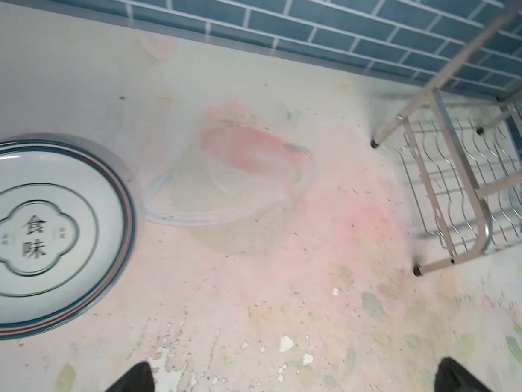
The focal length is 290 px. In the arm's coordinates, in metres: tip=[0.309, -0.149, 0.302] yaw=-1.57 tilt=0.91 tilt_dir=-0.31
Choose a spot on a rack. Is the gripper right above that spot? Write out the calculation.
Rack: at (470, 179)
Where the gripper would land: (209, 336)
Offset right in the picture: about 0.288 m
Offset up in the picture: about 0.168 m
Picture right, in the arm's axes = (cos(yaw), sin(yaw)) = (cos(-1.57), sin(-1.57)) = (0.001, -1.000)
Picture up, in the arm's axes = (-sin(yaw), cos(yaw)) = (1.000, 0.001)
Move = offset right * picture right + offset up * picture up = 0.288 * (0.001, -1.000) + 0.168 * (1.000, 0.001) = (0.168, -0.288) m
New position = tip + move = (0.309, -0.149) + (0.168, -0.288) = (0.477, -0.437) m
Distance to move = sqrt(0.168^2 + (-0.288)^2) = 0.333 m
Lined up (within 0.02 m)? 0.333 >= 0.02, so no
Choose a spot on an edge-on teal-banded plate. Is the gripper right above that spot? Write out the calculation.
Edge-on teal-banded plate: at (14, 229)
Where the gripper would land: (209, 336)
Offset right in the picture: about -0.219 m
Offset up in the picture: about 0.104 m
Picture right, in the arm's axes = (cos(yaw), sin(yaw)) = (cos(-1.57), sin(-1.57)) = (0.001, -1.000)
Picture up, in the arm's axes = (-sin(yaw), cos(yaw)) = (1.000, 0.001)
Move = offset right * picture right + offset up * picture up = -0.219 * (0.001, -1.000) + 0.104 * (1.000, 0.001) = (0.104, 0.219) m
New position = tip + move = (0.309, -0.149) + (0.104, 0.219) = (0.413, 0.070) m
Distance to move = sqrt(0.104^2 + 0.219^2) = 0.242 m
Lined up (within 0.02 m)? 0.242 >= 0.02, so no
